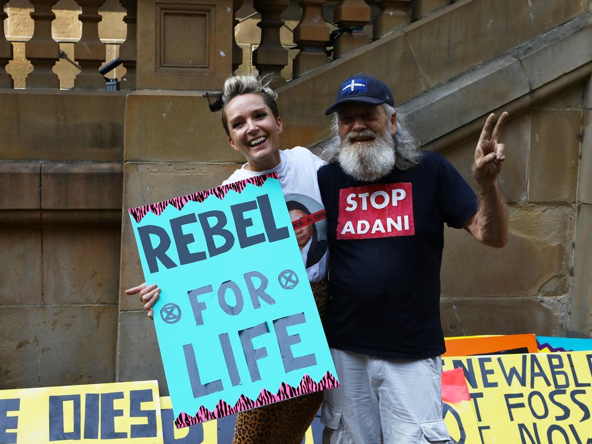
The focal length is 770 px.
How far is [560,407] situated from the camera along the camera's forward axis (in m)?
4.48

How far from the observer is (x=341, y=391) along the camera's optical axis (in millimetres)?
3057

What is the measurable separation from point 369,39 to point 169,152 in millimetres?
1630

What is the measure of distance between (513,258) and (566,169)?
2.43 ft

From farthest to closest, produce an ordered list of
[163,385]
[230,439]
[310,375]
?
1. [163,385]
2. [230,439]
3. [310,375]

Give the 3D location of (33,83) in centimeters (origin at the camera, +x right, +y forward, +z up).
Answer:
(-177, 516, 93)

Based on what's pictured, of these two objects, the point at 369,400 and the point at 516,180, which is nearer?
the point at 369,400

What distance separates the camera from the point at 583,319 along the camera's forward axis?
5.41m

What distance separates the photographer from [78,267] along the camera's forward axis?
5.16 metres

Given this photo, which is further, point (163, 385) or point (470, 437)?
point (163, 385)

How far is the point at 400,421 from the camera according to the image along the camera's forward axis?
9.65ft

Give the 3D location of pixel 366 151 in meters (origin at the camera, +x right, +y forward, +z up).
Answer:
(0.27, 2.95, 0.27)

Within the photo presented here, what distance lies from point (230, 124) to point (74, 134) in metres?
2.38

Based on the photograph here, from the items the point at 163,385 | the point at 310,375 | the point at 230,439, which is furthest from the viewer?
the point at 163,385

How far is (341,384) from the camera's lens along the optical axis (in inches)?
120

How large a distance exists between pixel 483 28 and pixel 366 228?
9.20 feet

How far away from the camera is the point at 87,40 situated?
516 centimetres

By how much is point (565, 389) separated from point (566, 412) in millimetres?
144

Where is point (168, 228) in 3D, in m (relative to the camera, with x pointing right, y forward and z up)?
(-0.51, 3.05, -0.02)

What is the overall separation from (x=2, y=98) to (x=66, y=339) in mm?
1653

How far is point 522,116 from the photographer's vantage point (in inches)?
210

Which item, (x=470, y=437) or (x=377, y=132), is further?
(x=470, y=437)

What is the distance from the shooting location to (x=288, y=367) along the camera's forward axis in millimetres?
2947
